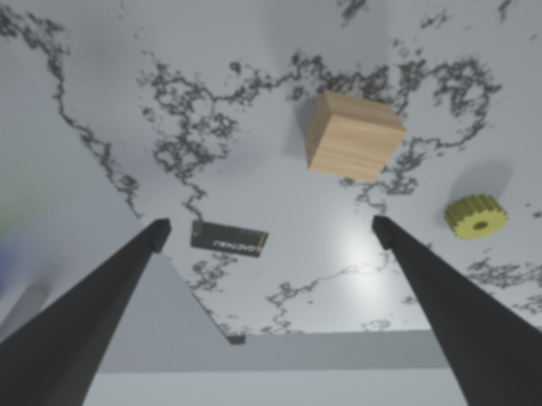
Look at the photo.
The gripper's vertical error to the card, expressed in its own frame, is 14 cm down.
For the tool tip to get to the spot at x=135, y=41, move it 9 cm to the left, 7 cm up and 10 cm forward.
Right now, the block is 9 cm from the gripper tips.
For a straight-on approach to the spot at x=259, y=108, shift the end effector 1 cm to the left and 3 cm up.
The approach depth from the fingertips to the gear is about 10 cm.
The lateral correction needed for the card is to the left.
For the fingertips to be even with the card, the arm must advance 15 cm.
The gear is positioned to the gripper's right.
